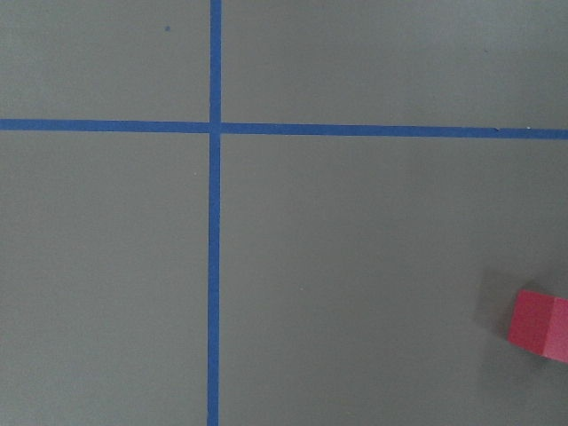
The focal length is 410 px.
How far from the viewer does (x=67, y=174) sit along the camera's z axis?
1.209ft

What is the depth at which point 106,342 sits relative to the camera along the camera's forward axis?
36.7cm

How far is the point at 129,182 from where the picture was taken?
0.372 meters

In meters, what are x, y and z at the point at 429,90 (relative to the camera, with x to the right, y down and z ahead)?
(0.138, -0.118, 0.391)

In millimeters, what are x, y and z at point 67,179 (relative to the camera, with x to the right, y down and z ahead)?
(-194, -31, 368)

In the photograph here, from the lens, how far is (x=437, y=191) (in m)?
0.389

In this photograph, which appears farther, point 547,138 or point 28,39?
point 547,138

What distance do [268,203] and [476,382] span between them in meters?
0.257

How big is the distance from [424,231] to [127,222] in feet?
0.897

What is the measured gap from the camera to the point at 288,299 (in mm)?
377

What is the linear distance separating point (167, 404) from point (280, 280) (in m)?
0.150

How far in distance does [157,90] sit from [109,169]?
3.30 inches

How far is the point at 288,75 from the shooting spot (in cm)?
38.3

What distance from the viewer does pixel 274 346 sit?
1.232 ft

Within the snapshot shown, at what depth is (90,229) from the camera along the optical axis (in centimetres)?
36.8

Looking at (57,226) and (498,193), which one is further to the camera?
(498,193)

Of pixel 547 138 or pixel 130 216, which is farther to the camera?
pixel 547 138

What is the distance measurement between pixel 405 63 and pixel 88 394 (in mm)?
419

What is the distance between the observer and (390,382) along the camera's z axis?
1.249 ft

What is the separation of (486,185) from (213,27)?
296 mm

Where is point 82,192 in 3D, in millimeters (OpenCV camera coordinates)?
(-181, -20, 369)
